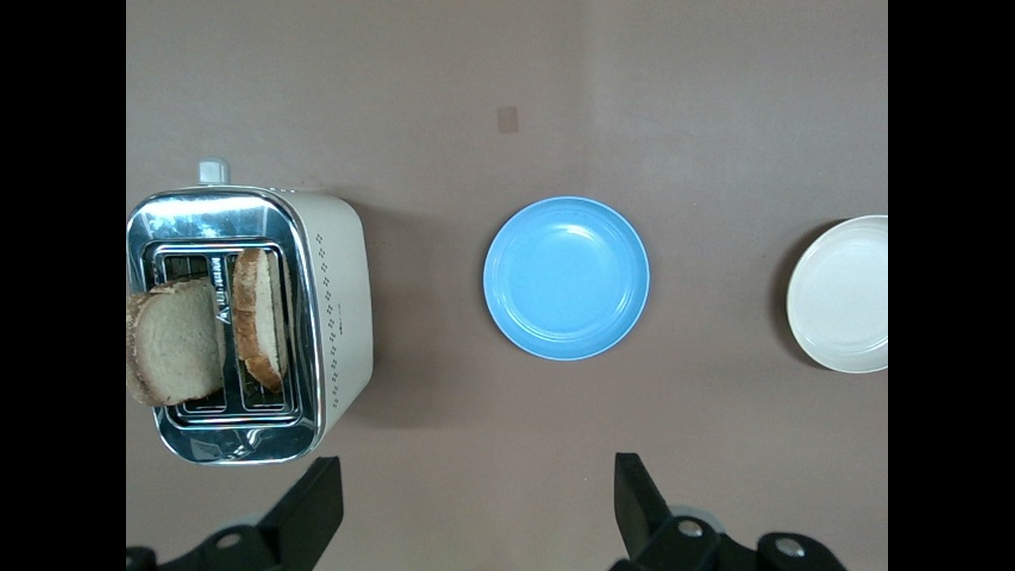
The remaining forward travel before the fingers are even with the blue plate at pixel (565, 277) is 40.8 cm.
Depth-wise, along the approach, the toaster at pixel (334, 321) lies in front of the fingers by 27.5 cm.
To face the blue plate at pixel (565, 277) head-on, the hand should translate 7.7 cm to the right and 4.2 cm up.
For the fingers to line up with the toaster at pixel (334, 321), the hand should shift 15.7 cm to the left.
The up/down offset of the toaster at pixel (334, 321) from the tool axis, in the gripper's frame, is 0.9 cm up.
